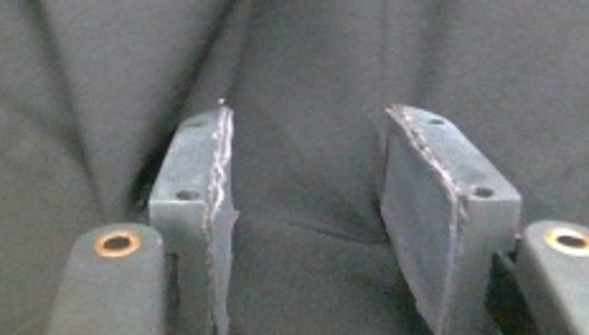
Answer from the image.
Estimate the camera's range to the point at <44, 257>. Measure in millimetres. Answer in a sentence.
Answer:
Measured from the camera, the point at <44, 257> is 134 millimetres away.
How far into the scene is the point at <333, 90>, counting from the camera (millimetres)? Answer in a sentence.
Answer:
From the viewpoint of this photo, the point at <333, 90> is 151 millimetres away.
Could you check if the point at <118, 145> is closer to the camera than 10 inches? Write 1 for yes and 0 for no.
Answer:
1
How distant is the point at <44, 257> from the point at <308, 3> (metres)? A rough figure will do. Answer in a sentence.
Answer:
The distance separating the point at <308, 3> and the point at <44, 257> is roughly 0.10 metres.
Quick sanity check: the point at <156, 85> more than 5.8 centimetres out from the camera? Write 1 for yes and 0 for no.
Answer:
1
